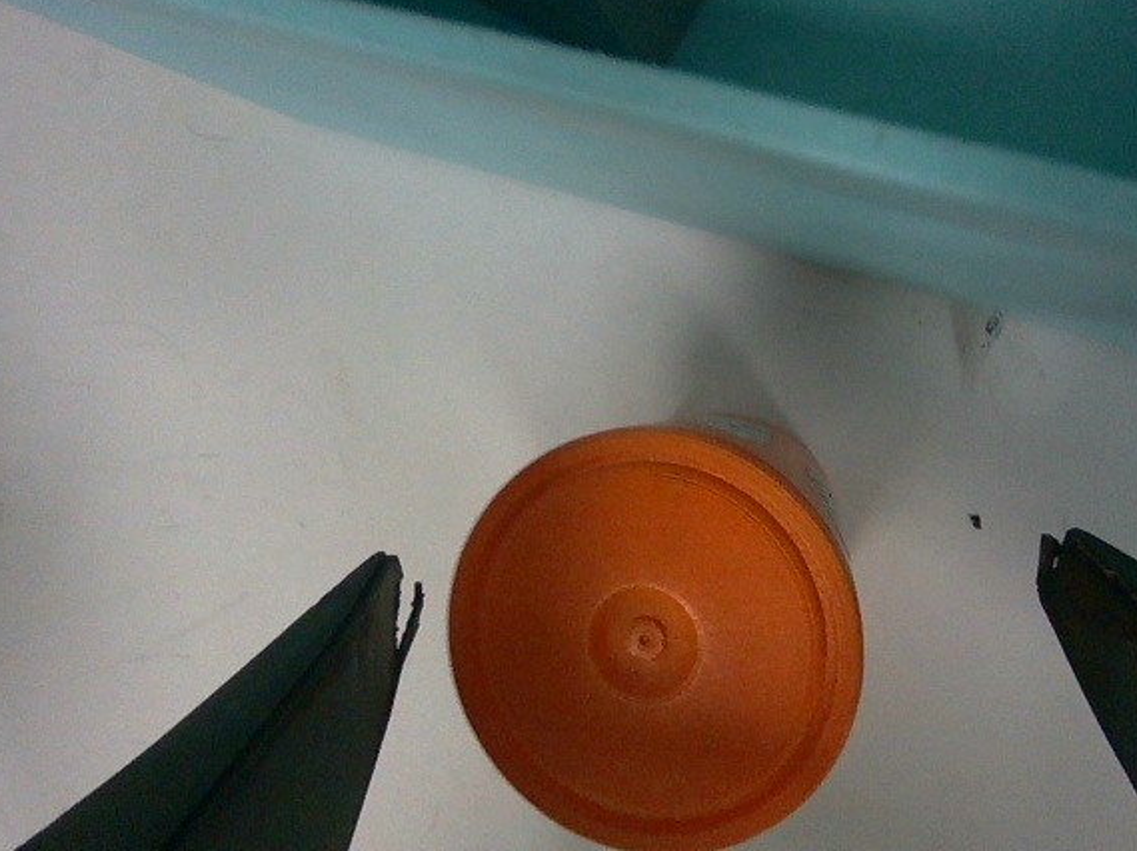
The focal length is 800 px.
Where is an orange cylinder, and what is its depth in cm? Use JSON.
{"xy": [654, 616], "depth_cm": 8.6}
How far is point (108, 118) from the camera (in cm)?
19.8
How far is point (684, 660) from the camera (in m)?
0.085
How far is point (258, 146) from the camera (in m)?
0.188
